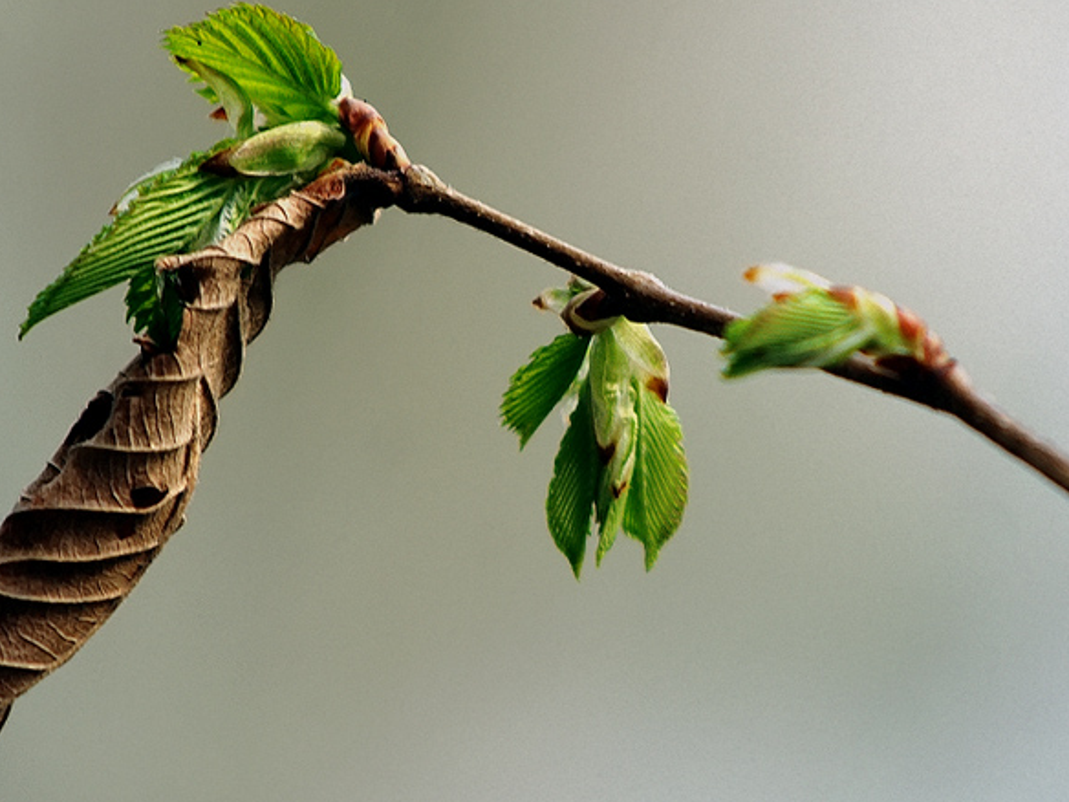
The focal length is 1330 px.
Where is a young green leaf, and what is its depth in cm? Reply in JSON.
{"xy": [151, 237], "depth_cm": 11.0}
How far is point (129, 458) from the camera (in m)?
0.10
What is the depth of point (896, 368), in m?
0.10
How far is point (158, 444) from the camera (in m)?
0.10
